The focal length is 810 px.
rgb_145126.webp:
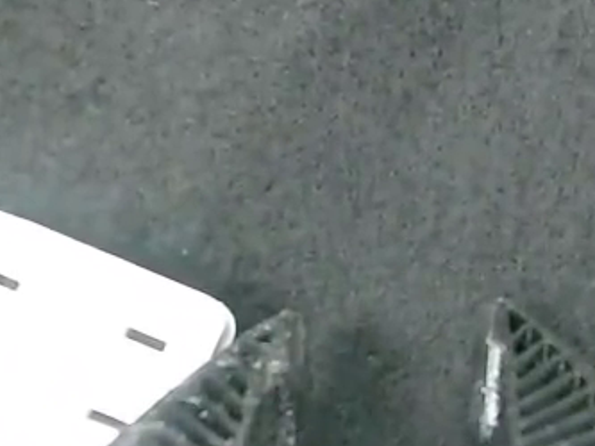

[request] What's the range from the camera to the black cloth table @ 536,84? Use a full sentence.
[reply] Judging by eye, the black cloth table @ 536,84 is 0.146 metres from the camera.
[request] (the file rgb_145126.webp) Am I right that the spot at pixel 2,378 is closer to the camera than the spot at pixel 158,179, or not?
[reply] Yep.
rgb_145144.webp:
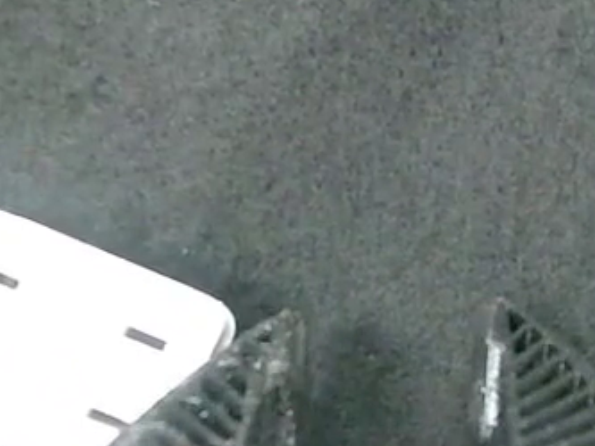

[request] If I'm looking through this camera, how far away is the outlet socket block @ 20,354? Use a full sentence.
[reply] Along the camera's viewing axis, the outlet socket block @ 20,354 is 0.120 metres out.
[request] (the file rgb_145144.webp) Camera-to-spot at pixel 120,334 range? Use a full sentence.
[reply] Looking through the camera, the spot at pixel 120,334 is about 0.122 metres away.
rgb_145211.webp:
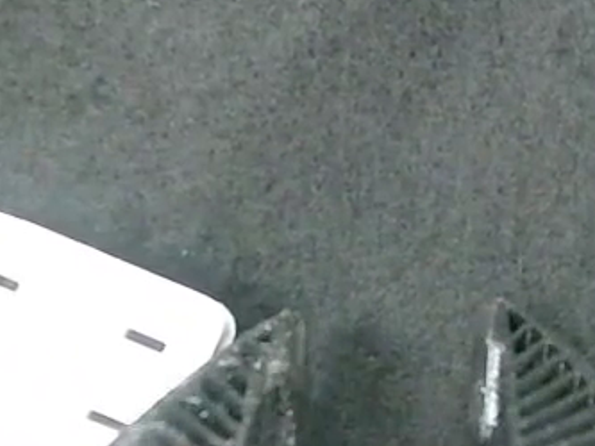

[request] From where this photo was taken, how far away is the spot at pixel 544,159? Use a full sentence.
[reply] The spot at pixel 544,159 appears at a camera distance of 0.144 metres.
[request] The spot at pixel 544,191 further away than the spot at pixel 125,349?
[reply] Yep.
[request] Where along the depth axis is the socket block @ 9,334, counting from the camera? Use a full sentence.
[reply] The distance between the lens and the socket block @ 9,334 is 0.122 metres.
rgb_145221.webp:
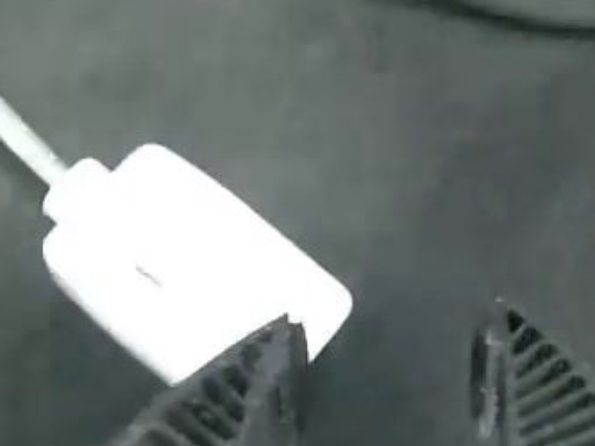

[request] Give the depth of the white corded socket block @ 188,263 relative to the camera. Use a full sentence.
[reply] The white corded socket block @ 188,263 appears at a camera distance of 0.152 metres.
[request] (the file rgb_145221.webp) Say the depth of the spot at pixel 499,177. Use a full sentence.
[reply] The range from the camera to the spot at pixel 499,177 is 0.186 metres.
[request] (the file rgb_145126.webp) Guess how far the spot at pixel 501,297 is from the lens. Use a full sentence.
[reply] The camera sees the spot at pixel 501,297 at a depth of 0.140 metres.
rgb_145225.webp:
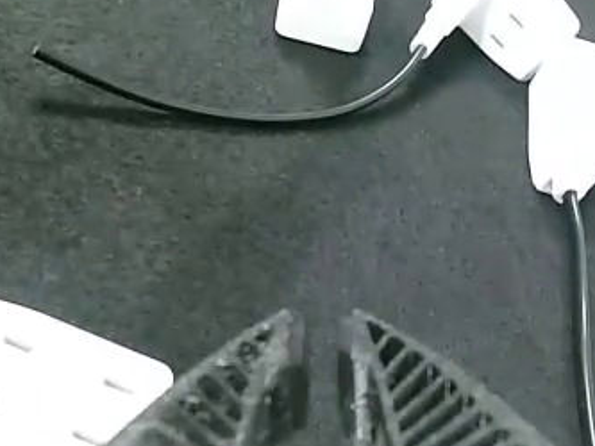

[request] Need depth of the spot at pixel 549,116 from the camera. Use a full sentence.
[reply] Measured from the camera, the spot at pixel 549,116 is 0.267 metres away.
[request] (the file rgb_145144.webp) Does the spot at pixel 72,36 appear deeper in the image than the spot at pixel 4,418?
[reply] Yep.
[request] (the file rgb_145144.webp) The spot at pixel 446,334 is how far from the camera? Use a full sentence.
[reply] Seen from the camera, the spot at pixel 446,334 lies at a depth of 0.139 metres.
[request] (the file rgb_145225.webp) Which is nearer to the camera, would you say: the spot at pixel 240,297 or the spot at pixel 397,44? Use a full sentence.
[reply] Depth-wise, of the spot at pixel 240,297 and the spot at pixel 397,44, the nearer is the spot at pixel 240,297.
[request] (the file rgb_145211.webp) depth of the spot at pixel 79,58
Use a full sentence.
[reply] The distance between the lens and the spot at pixel 79,58 is 0.142 metres.
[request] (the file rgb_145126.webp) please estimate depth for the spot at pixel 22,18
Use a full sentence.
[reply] The camera is separated from the spot at pixel 22,18 by 0.142 metres.
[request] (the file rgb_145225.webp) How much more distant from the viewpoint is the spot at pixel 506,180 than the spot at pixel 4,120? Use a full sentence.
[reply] Behind the spot at pixel 4,120, at a greater camera distance, sits the spot at pixel 506,180, by 0.040 metres.
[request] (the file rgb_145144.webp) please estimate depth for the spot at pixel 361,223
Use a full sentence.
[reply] In camera coordinates, the spot at pixel 361,223 has a depth of 0.141 metres.
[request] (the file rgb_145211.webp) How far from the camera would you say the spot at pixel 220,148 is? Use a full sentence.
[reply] Seen from the camera, the spot at pixel 220,148 lies at a depth of 0.141 metres.
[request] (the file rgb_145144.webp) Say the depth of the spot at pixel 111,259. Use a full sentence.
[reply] The spot at pixel 111,259 is at a depth of 0.128 metres.
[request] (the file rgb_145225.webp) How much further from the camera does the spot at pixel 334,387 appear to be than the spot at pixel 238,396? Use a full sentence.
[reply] Depth-wise, the spot at pixel 334,387 exceeds the spot at pixel 238,396 by 0.086 metres.
